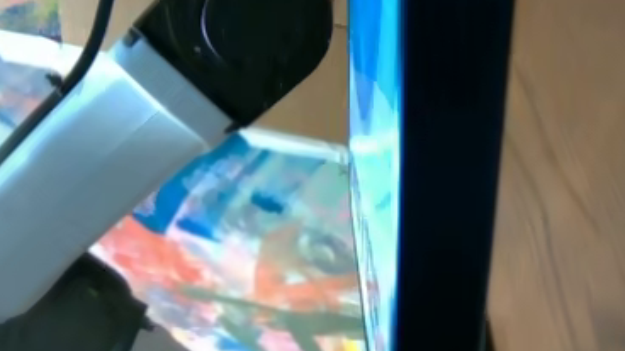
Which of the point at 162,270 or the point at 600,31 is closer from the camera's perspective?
the point at 600,31

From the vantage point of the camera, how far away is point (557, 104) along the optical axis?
52.0 cm

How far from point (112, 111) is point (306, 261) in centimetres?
88.1

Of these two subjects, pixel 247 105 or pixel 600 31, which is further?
pixel 600 31

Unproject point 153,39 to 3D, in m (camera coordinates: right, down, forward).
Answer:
(-0.060, -0.052, 0.220)

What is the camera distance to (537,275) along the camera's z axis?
19.17 inches

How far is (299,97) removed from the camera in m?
0.859

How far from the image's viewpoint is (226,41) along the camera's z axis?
0.685ft

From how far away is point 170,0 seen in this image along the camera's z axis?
215mm

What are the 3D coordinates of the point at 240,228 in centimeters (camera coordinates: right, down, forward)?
(-13.1, 10.0, 105.4)

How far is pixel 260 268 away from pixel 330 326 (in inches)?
8.64

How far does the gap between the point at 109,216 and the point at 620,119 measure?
368mm

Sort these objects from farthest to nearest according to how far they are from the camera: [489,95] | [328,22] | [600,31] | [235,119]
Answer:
[600,31], [235,119], [328,22], [489,95]

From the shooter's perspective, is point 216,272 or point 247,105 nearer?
point 247,105

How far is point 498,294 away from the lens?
56.2 centimetres

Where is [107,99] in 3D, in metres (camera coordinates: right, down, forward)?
(-0.081, -0.030, 0.232)

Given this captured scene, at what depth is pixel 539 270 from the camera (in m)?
0.488

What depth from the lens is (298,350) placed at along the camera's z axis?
1.255 meters

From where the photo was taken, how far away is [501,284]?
563mm

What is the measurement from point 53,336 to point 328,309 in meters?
0.888

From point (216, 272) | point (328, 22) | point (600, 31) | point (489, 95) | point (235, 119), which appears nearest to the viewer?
point (489, 95)

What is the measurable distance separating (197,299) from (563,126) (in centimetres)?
88.3

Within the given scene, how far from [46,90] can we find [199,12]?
2.611 feet
